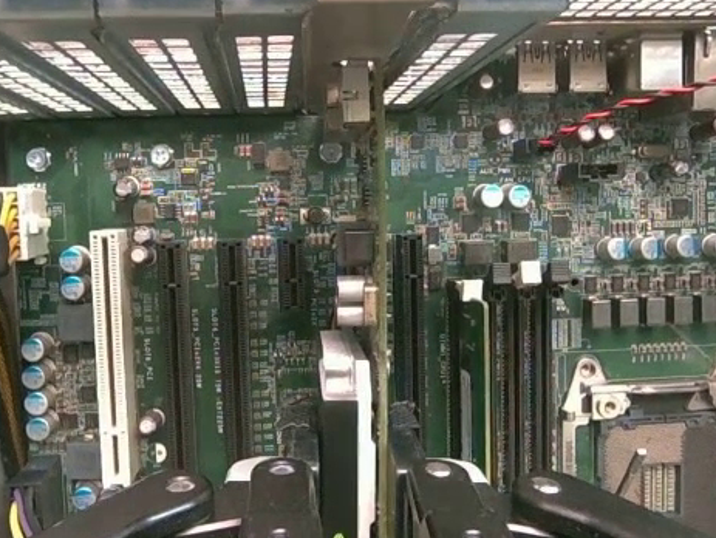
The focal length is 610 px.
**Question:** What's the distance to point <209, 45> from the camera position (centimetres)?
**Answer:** 11.8 centimetres.

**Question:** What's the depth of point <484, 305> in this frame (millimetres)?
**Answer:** 202 millimetres.

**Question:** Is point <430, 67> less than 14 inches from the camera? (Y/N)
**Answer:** Y.

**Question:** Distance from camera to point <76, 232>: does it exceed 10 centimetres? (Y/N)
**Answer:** Y.

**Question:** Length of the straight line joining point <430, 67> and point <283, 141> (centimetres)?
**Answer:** 7.5 centimetres.

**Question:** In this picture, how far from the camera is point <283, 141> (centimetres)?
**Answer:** 21.0 centimetres.

